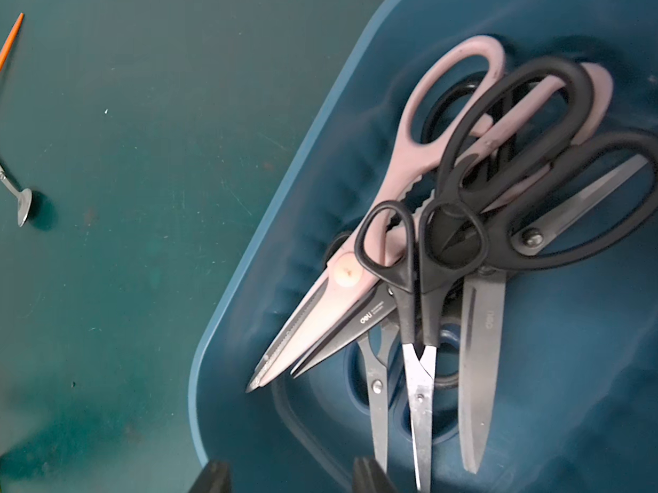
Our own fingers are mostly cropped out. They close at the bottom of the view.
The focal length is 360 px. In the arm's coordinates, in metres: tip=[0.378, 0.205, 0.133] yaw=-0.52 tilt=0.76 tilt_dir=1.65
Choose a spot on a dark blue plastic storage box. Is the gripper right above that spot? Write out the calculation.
Dark blue plastic storage box: at (639, 423)
Going straight down, the gripper lands at: (371, 418)
Offset right in the image ≈ 0.100 m
Offset up in the image ≈ 0.008 m
Image right, in the arm's axes = (cos(yaw), sin(yaw)) = (cos(-0.52), sin(-0.52)) = (0.868, -0.497)
Image up, in the arm's axes = (-sin(yaw), cos(yaw)) = (0.497, 0.868)
Move = offset right × image right + offset up × image up = 0.100 × (0.868, -0.497) + 0.008 × (0.497, 0.868) = (0.091, -0.043) m
Target = tip + move = (0.378, 0.205) + (0.091, -0.043) = (0.469, 0.162) m
Distance to move = √(0.091² + (-0.043)²) = 0.101 m
Lined up (within 0.02 m)? 0.101 ≥ 0.02, so no
